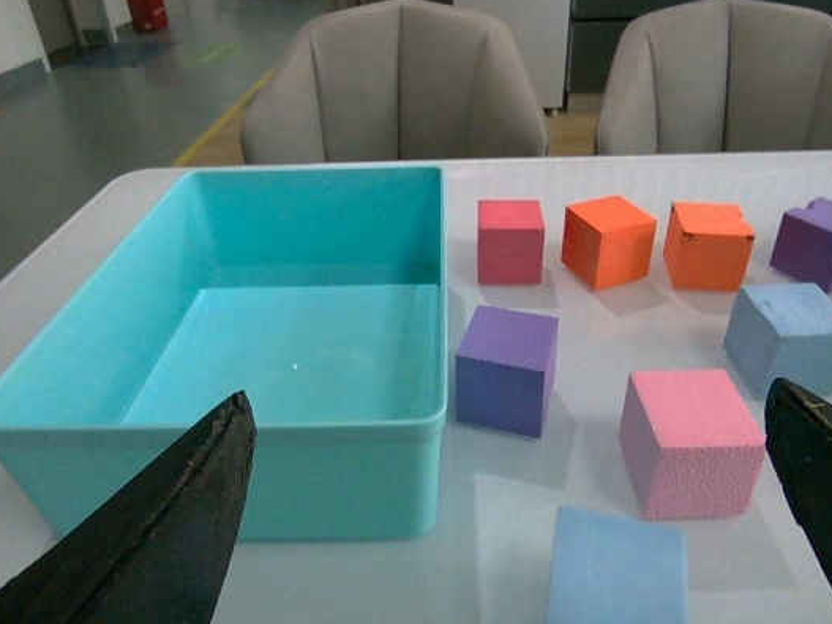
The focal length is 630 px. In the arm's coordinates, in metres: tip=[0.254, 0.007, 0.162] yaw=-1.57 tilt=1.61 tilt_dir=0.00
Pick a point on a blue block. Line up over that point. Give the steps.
Blue block: at (616, 564)
Where the gripper would land: below the picture
Gap right in the picture ~ 0.075 m
Gap up in the picture ~ 0.098 m
Picture right, in the arm's axes = (cos(yaw), sin(yaw)) = (cos(-1.57), sin(-1.57)) = (0.001, -1.000)
Picture up, in the arm's axes = (-sin(yaw), cos(yaw)) = (1.000, 0.001)
Move = gap right * picture right + gap up * picture up = 0.075 * (0.001, -1.000) + 0.098 * (1.000, 0.001) = (0.098, -0.075) m
Goal = tip + move = (0.254, 0.007) + (0.098, -0.075) = (0.352, -0.068) m
Distance to move = sqrt(0.098**2 + (-0.075)**2) = 0.123 m
Lined up already (within 0.02 m)? 0.123 >= 0.02, so no
